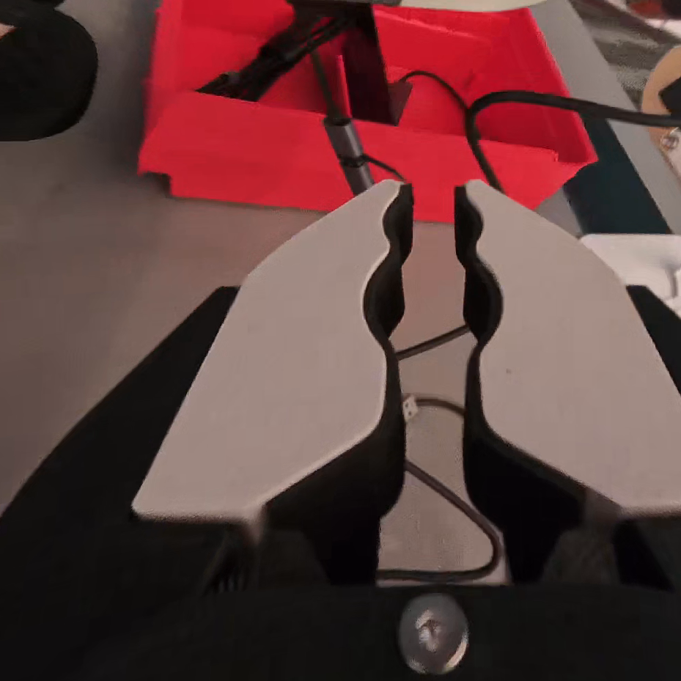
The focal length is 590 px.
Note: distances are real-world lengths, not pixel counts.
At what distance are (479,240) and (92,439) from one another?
6.5cm

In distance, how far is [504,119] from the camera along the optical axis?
0.480m

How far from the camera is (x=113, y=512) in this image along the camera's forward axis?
0.074 m

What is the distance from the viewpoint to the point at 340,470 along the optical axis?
7.4 cm

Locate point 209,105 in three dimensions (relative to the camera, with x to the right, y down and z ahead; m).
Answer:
(-0.069, -0.128, 0.316)

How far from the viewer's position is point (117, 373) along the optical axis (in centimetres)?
34.5

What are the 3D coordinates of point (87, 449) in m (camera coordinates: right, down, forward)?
(-0.029, 0.011, 0.080)

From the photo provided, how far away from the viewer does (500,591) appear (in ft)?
0.187

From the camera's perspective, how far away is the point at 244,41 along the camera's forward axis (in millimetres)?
485

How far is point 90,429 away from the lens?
0.083 meters

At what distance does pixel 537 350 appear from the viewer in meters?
0.083

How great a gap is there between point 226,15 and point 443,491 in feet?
1.317

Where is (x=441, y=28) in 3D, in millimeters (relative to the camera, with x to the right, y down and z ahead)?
(92, -285, 489)

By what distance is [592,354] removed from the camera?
0.264 feet

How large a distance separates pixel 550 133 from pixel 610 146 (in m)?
0.200
